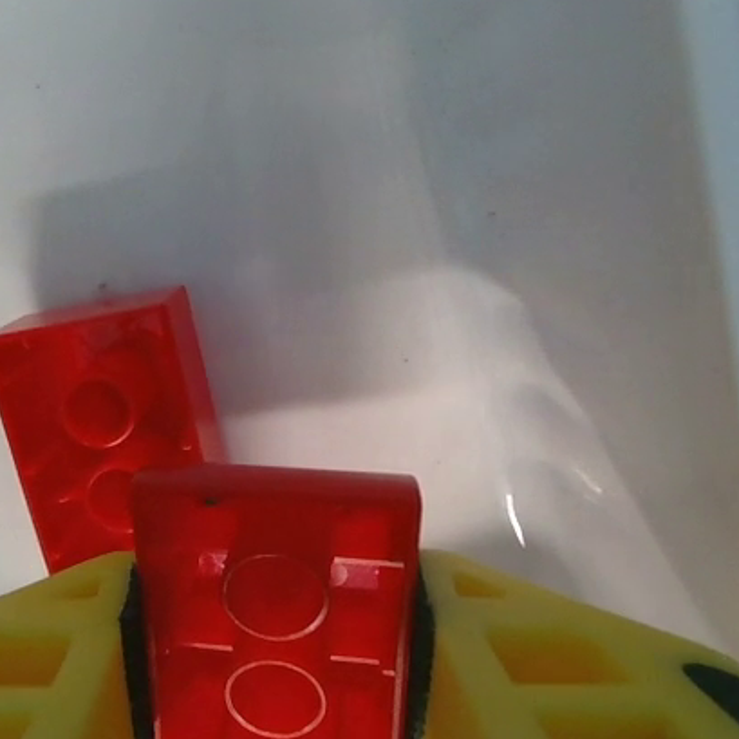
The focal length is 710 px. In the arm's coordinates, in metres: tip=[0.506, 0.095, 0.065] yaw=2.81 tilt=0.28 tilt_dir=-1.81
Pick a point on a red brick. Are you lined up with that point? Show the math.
Red brick: pixel (277, 600)
Going straight down, the gripper lands at: (277, 589)
Offset right in the image ≈ 0.001 m
Offset up in the image ≈ 0.007 m
Image right, in the arm's axes = (cos(yaw), sin(yaw)) = (cos(2.81), sin(2.81)) = (-0.946, 0.326)
Image up, in the arm's axes = (-sin(yaw), cos(yaw)) = (-0.326, -0.946)
Move = offset right × image right + offset up × image up = 0.001 × (-0.946, 0.326) + 0.007 × (-0.326, -0.946) = (-0.003, -0.006) m
New position = tip + move = (0.506, 0.095) + (-0.003, -0.006) = (0.503, 0.089) m
Length of the move = √((-0.003)² + (-0.006)²) = 0.007 m
Lined up (within 0.02 m)? 0.007 < 0.02, so yes
